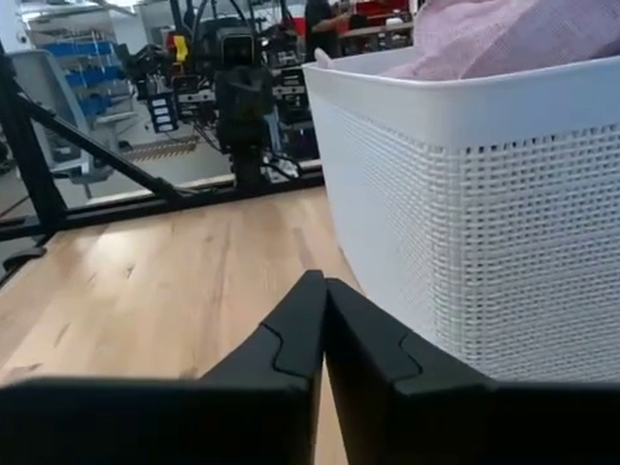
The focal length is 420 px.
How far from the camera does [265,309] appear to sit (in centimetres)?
42.1

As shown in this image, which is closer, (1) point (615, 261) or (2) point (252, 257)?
(1) point (615, 261)

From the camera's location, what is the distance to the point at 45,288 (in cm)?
52.6

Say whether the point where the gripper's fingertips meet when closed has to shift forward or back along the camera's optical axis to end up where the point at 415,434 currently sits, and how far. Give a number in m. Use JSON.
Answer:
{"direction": "back", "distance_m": 0.059}

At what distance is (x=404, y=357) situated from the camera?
0.065 meters

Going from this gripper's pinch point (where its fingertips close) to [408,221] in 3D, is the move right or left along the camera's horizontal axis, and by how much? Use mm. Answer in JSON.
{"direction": "right", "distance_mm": 51}

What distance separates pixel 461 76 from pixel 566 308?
5.00 inches

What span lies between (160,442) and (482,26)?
21.8 cm

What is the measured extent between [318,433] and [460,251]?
162 mm

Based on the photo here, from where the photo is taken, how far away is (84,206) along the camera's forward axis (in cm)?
76.8

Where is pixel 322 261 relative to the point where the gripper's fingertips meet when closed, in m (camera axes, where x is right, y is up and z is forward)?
(0.011, -0.016, 0.390)

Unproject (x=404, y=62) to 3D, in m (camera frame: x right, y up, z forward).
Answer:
(0.108, 0.194, 0.488)

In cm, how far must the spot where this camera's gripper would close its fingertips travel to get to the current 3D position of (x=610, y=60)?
14.7

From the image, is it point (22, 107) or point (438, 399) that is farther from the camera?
point (22, 107)

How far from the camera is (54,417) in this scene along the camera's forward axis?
0.034 m

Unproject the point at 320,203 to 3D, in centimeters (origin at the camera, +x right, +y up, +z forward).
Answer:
(1.6, 4.7, 68.2)

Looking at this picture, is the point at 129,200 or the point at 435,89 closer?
the point at 435,89

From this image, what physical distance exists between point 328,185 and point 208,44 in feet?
0.955

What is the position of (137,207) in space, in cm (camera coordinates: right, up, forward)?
(-31.6, 4.6, 74.8)

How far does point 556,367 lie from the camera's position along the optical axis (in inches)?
9.27

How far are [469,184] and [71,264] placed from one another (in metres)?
0.581

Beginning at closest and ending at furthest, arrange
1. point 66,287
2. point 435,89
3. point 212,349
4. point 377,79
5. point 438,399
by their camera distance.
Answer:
point 438,399, point 435,89, point 377,79, point 212,349, point 66,287

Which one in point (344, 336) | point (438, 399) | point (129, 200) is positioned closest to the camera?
point (438, 399)

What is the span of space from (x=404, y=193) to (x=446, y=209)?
0.039m

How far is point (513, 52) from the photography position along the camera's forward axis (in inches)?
7.16

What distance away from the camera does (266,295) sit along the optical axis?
0.447 m

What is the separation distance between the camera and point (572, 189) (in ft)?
0.619
